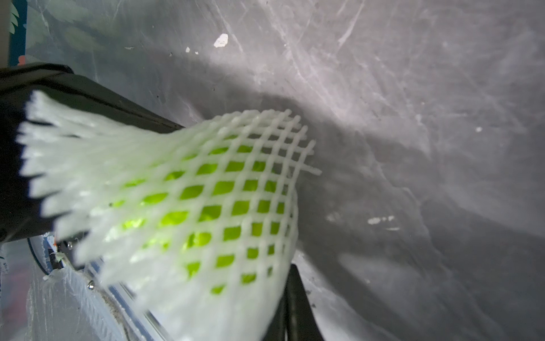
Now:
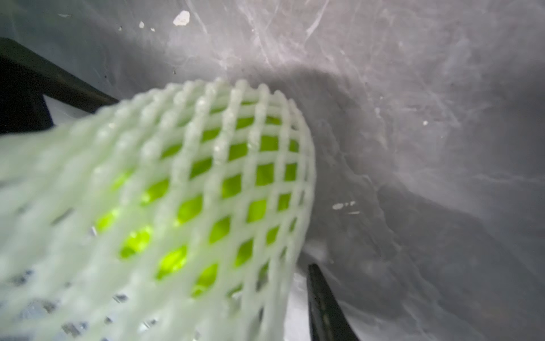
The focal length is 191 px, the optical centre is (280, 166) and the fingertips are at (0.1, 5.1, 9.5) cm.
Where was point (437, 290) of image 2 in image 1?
[502, 330]
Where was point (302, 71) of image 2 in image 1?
[334, 80]
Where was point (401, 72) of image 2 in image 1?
[447, 74]
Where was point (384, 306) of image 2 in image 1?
[430, 338]
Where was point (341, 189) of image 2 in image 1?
[377, 202]
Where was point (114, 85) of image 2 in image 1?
[164, 104]
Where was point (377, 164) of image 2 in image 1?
[420, 175]
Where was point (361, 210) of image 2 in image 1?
[401, 226]
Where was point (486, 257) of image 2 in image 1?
out of view
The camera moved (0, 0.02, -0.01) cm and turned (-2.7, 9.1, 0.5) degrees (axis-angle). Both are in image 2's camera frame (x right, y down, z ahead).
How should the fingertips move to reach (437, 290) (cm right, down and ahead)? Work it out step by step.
Match in image 1: (502, 330)
Lens distortion: small
With the camera's turn undone = (502, 330) rotated by (2.7, -9.1, -0.5) degrees = (437, 292)
Shift in y = 292 − 290 = 2 px, too small to triangulate
Estimated depth ≈ 9.1 cm
Right of the camera ≈ 7.4 cm
Down from the camera ≈ 5.6 cm
Offset = (right, down, depth) − fingertips = (7.4, 5.6, 9.1) − (0.1, 5.1, 9.5) = (7.3, 0.5, -0.4) cm
Between the fingers? no
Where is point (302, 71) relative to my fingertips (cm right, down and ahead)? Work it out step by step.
Match in image 1: (334, 80)
Lens distortion: small
With the camera's turn undone = (334, 80) rotated by (2.7, -9.1, -0.5) degrees = (302, 71)
Shift in x = 302 − 302 = 0 px, too small to triangulate
Estimated depth ≈ 10.3 cm
Right of the camera ≈ 1.2 cm
Down from the camera ≈ -4.8 cm
Offset = (right, down, depth) − fingertips = (1.2, -4.8, 10.3) − (0.1, 5.1, 9.5) = (1.1, -9.9, 0.8) cm
Between the fingers? no
